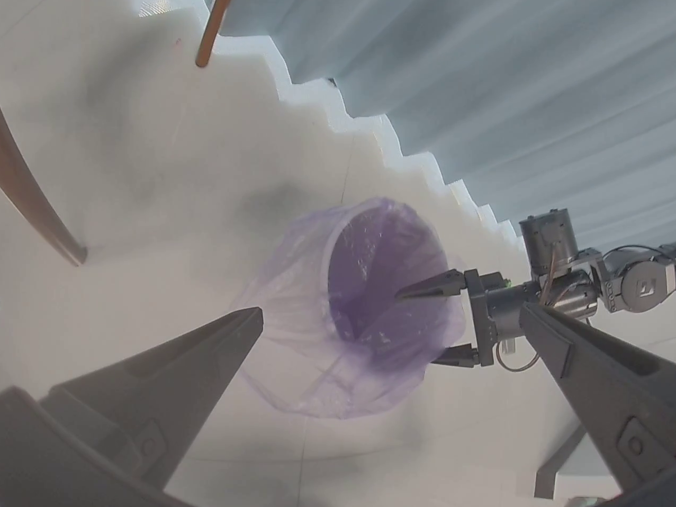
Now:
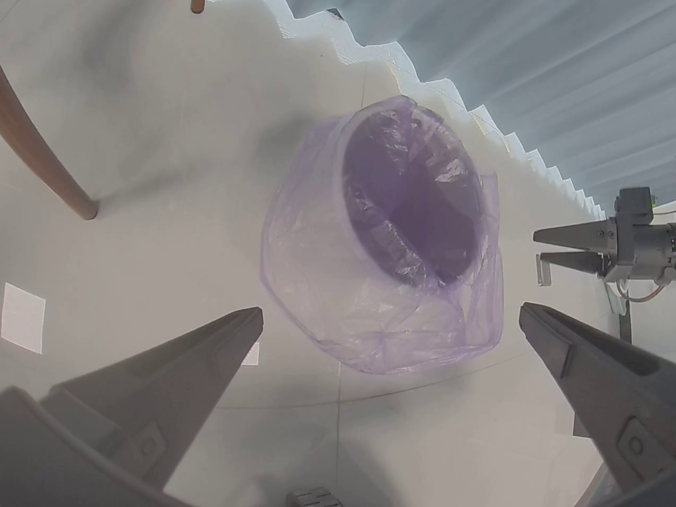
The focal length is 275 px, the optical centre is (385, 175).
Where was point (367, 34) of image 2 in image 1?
[359, 108]
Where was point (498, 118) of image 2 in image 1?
[474, 192]
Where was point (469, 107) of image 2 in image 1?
[447, 181]
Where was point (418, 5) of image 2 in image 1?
[410, 86]
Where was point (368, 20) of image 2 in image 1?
[362, 96]
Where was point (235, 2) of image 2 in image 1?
[239, 59]
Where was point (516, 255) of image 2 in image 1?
hidden
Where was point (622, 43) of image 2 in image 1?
[596, 132]
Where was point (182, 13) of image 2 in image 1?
[187, 64]
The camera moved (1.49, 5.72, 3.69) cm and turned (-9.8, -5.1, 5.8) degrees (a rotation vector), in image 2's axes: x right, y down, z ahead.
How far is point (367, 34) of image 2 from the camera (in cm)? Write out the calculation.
Same point in image 1: (359, 108)
Lens distortion: too large to triangulate
Estimated depth ≈ 61.4 cm
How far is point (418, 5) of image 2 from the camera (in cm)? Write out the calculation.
Same point in image 1: (410, 86)
Lens distortion: too large to triangulate
Estimated depth ≈ 57.1 cm
